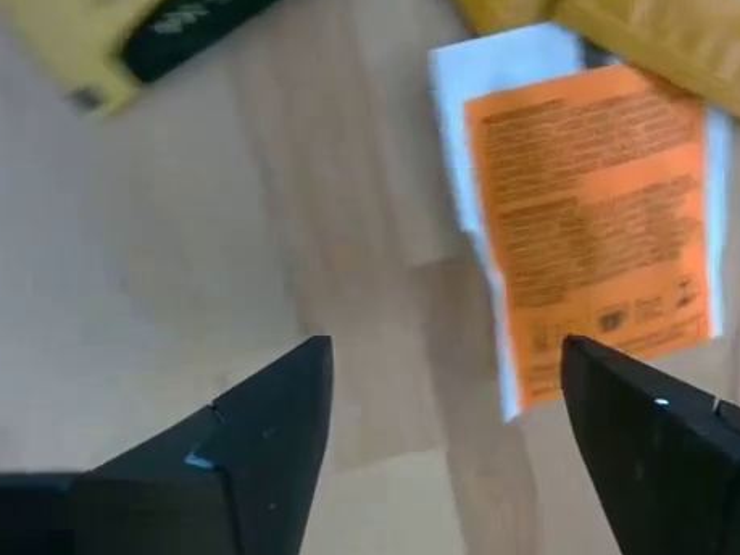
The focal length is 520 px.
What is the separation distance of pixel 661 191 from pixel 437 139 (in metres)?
0.052

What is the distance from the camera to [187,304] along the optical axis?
0.110m

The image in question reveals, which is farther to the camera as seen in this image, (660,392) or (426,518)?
(426,518)

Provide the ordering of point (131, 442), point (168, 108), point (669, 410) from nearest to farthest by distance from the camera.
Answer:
point (669, 410)
point (168, 108)
point (131, 442)

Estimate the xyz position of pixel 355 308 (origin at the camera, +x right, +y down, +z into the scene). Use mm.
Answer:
(-3, 7, 115)

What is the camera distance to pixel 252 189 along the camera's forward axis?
10.4cm

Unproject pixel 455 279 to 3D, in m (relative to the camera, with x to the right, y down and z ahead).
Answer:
(0.019, 0.000, 0.116)

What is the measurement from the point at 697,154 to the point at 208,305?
0.111 meters

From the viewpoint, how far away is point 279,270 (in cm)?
11.0

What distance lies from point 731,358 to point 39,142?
0.545ft

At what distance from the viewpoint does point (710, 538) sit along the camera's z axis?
0.203 feet

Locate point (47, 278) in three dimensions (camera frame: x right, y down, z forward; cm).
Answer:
(-6.2, 0.0, 10.6)

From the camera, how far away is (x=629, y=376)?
0.082 m

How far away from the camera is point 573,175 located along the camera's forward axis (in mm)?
107

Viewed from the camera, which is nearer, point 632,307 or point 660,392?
point 660,392

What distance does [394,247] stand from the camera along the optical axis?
0.366 ft

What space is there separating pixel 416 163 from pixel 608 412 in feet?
0.193

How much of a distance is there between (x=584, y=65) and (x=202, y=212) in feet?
0.264

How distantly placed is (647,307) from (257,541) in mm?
101

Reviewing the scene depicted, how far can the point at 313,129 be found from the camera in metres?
0.102

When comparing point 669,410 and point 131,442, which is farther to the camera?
point 131,442

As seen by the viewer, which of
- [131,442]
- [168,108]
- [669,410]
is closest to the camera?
[669,410]

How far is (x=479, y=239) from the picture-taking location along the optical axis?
11.0 cm
